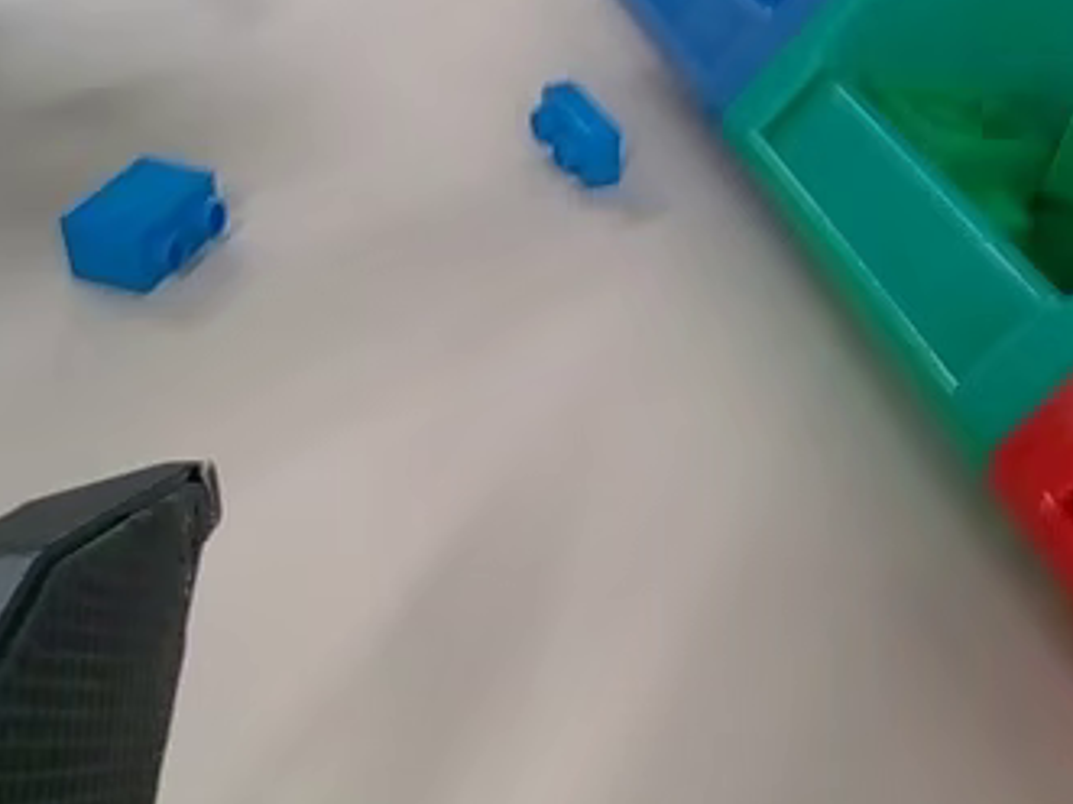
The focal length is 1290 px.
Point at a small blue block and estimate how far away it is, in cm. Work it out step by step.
Pixel: (160, 212)
Edge pixels: (76, 278), (211, 177)
Apparent size = √((211 - 76)² + (278 - 177)²) = 169 px
Physical size ≈ 3.6 cm
Distance from the camera = focal length · physical size / apparent size = 1290 · 3.6 / 169 = 27.5 cm
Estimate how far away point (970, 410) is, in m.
0.211
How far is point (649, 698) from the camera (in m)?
0.195
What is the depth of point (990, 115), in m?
0.286
